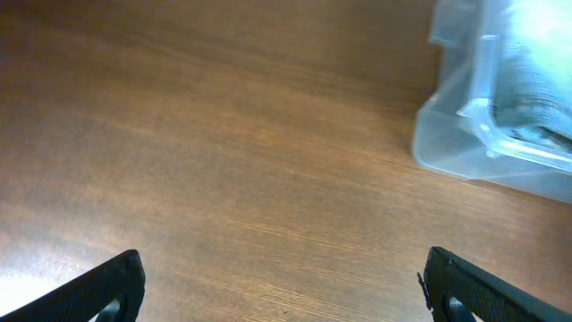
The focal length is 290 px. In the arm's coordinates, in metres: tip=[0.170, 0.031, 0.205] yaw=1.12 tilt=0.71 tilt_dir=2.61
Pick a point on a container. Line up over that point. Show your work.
Container: pixel (463, 148)
Where the gripper would land: (271, 244)
Offset right in the picture ≈ 0.165 m
Offset up in the picture ≈ 0.086 m
Picture right, in the arm's axes = (cos(yaw), sin(yaw)) = (cos(1.12), sin(1.12)) = (0.436, 0.900)
Picture up, in the arm's axes = (-sin(yaw), cos(yaw)) = (-0.900, 0.436)
Move = offset right × picture right + offset up × picture up = 0.165 × (0.436, 0.900) + 0.086 × (-0.900, 0.436) = (-0.005, 0.186) m
New position = tip + move = (0.170, 0.031) + (-0.005, 0.186) = (0.165, 0.217) m
Distance to move = √((-0.005)² + 0.186²) = 0.186 m
Already lined up (within 0.02 m)? 0.186 ≥ 0.02, so no
